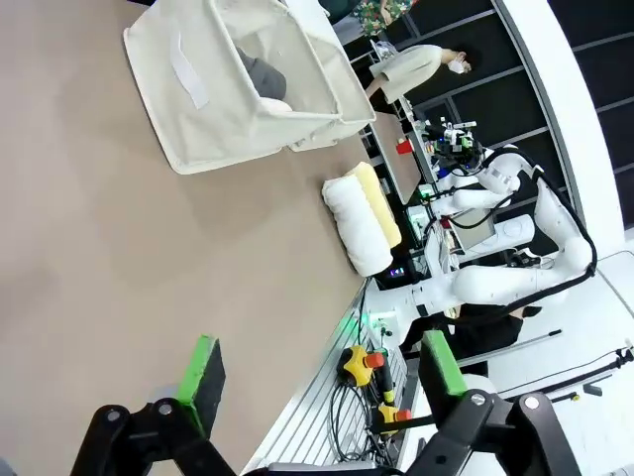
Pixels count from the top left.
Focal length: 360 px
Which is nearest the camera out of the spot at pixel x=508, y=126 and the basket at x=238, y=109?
Looks like the basket at x=238, y=109.
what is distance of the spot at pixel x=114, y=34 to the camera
Maybe 342mm.
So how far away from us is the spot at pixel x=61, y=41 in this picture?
The camera is 270mm from the spot at pixel x=61, y=41.
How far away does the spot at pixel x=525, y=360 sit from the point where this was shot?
That's 2881mm.
